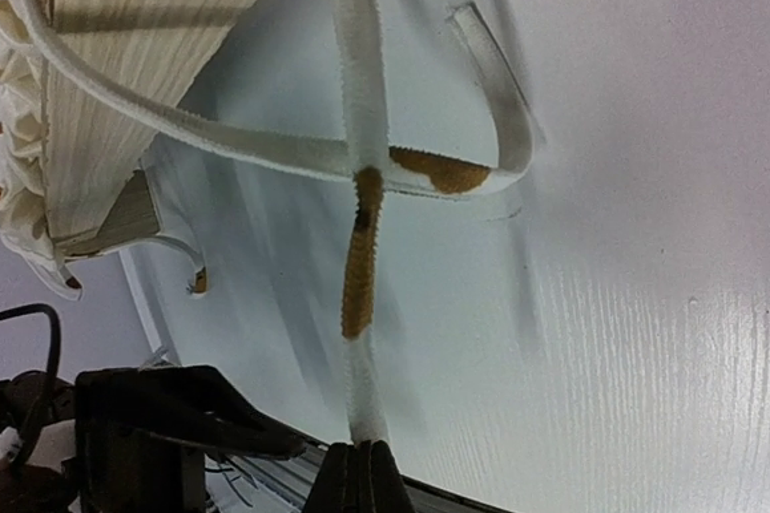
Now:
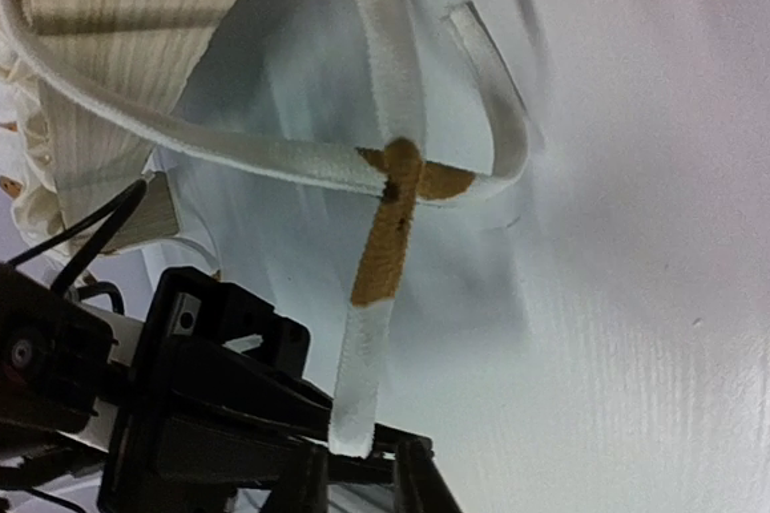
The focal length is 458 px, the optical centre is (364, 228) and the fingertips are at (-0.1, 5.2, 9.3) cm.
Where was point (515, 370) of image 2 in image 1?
[519, 353]
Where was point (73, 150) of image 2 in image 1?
[70, 152]
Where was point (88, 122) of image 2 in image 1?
[90, 123]
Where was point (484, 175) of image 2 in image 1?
[490, 168]
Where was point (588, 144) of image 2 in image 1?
[589, 138]
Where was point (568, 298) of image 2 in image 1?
[568, 283]
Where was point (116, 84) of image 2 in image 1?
[126, 81]
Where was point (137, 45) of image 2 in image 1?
[153, 43]
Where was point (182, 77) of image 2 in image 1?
[191, 75]
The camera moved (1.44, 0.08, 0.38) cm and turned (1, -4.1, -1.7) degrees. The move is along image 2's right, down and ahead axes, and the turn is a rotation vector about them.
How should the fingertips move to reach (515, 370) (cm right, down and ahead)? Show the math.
In image 1: (519, 353)
Lens distortion: large, but it has little effect on this depth
Without the rotation = (519, 353) rotated by (-1, 4.1, 1.7) degrees = (553, 370)
Parallax in x = 553 - 515 = 38 px
Pixels from centre = 553 - 364 = 189 px
Depth = (focal length · move right - pixels from centre · move ahead) / parallax = (458 · 1.44 - 189 · 0.38) / 38 = (659.52 - 71.82) / 38 = 587.7 / 38 = 15.5 cm
Right of the camera ≈ 5.5 cm
Down from the camera ≈ 5.2 cm
Offset = (right, down, depth) - fingertips = (5.5, 5.2, 15.5) - (-0.1, 5.2, 9.3) = (5.6, 0.0, 6.2) cm
Between the fingers? no
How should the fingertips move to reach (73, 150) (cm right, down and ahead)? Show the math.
In image 1: (70, 152)
Lens distortion: large, but it has little effect on this depth
Without the rotation = (70, 152) rotated by (-1, 4.1, 1.7) degrees = (117, 155)
Parallax in x = 117 - 73 = 44 px
Pixels from centre = 117 - 364 = -247 px
Depth = (focal length · move right - pixels from centre · move ahead) / parallax = (458 · 1.44 - (-247) · 0.38) / 44 = (659.52 - (-93.86)) / 44 = 753.38 / 44 = 17.1 cm
Right of the camera ≈ -12.7 cm
Down from the camera ≈ -3.4 cm
Offset = (right, down, depth) - fingertips = (-12.7, -3.4, 17.1) - (-0.1, 5.2, 9.3) = (-12.6, -8.6, 7.8) cm
Between the fingers? no
